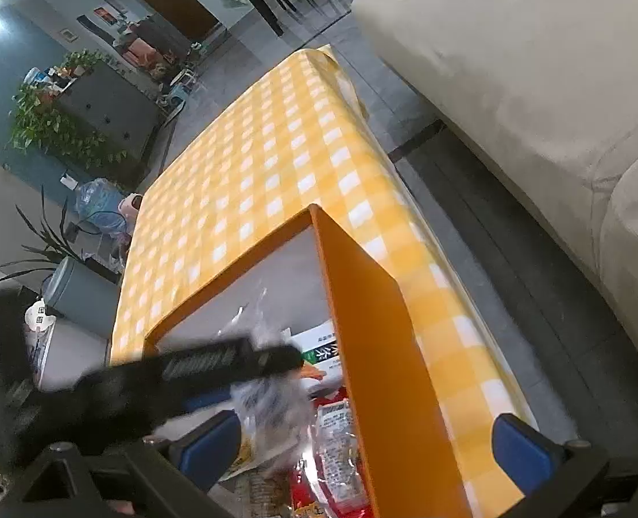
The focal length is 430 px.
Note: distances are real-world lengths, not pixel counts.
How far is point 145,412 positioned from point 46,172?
3.039m

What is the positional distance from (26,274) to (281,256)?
89.25 inches

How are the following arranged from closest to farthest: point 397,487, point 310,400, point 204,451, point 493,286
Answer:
point 204,451 < point 397,487 < point 310,400 < point 493,286

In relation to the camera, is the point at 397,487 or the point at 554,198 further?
the point at 554,198

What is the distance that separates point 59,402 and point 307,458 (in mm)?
204

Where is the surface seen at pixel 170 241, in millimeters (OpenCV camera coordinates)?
(-286, -40, 799)

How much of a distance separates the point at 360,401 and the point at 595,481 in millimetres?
144

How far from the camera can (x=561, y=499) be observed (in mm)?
57

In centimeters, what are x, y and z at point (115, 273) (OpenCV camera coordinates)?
(-120.3, 5.2, 233.6)

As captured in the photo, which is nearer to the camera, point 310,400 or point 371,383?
point 371,383

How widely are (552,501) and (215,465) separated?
0.278 ft

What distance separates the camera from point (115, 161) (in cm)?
299.0

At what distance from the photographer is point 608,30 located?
1.222ft

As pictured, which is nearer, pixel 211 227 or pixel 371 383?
pixel 371 383

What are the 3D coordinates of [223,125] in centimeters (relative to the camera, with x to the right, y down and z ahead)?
(-23.5, -32.4, 99.2)

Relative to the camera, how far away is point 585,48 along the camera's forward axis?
387mm

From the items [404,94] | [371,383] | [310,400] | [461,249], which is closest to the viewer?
[371,383]

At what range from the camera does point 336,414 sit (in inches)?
12.09

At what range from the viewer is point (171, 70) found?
187.67 inches

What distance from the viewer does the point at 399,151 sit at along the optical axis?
4.095 feet

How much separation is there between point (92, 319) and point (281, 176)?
61.87 inches

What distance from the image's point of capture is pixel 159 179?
112.1cm

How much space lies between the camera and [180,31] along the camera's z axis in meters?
4.967
